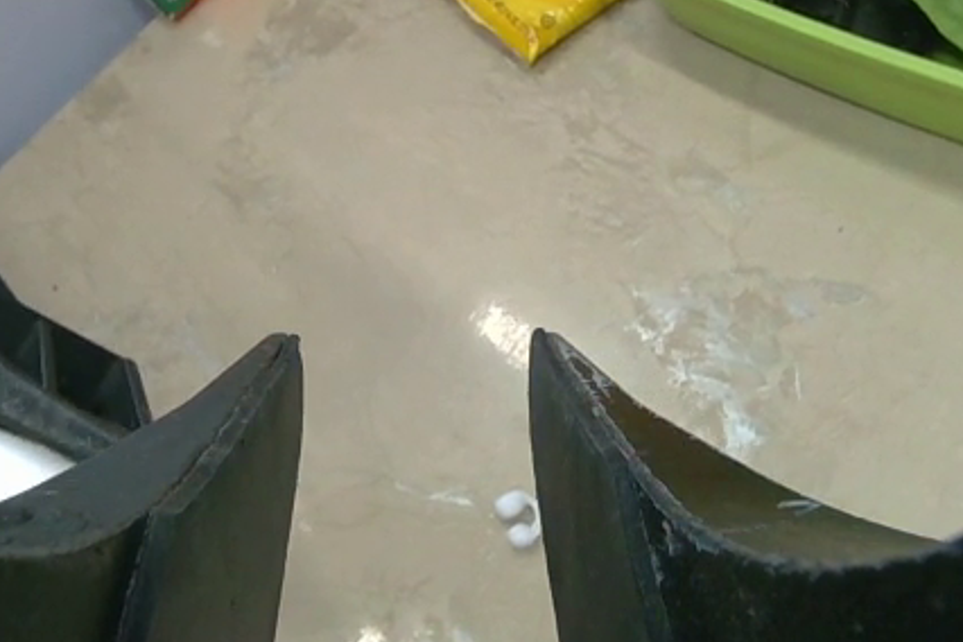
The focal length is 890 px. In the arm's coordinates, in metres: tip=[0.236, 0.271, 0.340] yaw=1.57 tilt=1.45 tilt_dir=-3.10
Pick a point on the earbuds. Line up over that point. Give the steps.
Earbuds: pixel (518, 518)
Spot straight below the gripper: (653, 639)
Error right in the picture ≈ -0.059 m
Error up in the picture ≈ 0.059 m
Picture right, in the arm's axes = (cos(yaw), sin(yaw)) = (cos(1.57), sin(1.57)) = (0.001, 1.000)
Picture up, in the arm's axes = (-sin(yaw), cos(yaw)) = (-1.000, 0.001)
Move = error right · picture right + error up · picture up = -0.059 · (0.001, 1.000) + 0.059 · (-1.000, 0.001) = (-0.059, -0.059) m
New position = tip + move = (0.236, 0.271) + (-0.059, -0.059) = (0.177, 0.212) m
Distance to move = √((-0.059)² + (-0.059)²) = 0.083 m
Lined up to begin with (within 0.02 m)? 0.083 ≥ 0.02, so no
